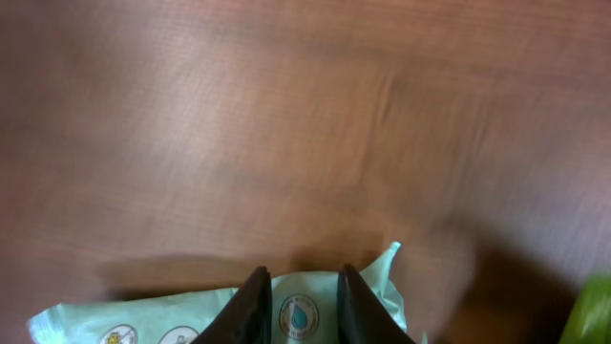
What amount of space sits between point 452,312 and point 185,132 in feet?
0.414

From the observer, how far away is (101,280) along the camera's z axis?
12.6 centimetres

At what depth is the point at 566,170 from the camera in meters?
0.115

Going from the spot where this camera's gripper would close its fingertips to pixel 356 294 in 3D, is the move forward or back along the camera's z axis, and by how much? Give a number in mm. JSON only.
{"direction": "back", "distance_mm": 22}

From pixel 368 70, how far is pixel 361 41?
11mm

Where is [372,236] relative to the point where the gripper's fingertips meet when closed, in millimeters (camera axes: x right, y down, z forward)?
(27, -9, 25)

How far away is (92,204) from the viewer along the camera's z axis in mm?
124

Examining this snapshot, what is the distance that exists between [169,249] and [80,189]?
0.142 feet

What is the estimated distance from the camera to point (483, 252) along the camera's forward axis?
11.9 centimetres

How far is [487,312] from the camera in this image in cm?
12.1

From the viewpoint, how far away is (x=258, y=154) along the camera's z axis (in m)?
0.120

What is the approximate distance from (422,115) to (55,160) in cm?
14.5

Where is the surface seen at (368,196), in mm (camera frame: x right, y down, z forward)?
(24, 9, 119)

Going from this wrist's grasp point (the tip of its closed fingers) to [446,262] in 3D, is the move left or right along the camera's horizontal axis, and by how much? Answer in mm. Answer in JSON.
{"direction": "right", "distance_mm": 55}

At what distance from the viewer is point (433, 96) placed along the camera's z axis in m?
0.115

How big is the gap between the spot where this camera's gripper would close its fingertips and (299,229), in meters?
0.029

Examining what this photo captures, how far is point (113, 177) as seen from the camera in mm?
123

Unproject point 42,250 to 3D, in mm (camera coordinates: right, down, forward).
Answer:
(-109, 32, 126)

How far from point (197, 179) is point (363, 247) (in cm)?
7.0

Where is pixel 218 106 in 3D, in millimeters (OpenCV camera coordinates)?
(-34, -26, 119)

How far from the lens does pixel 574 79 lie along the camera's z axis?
113mm

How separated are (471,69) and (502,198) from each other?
0.164ft
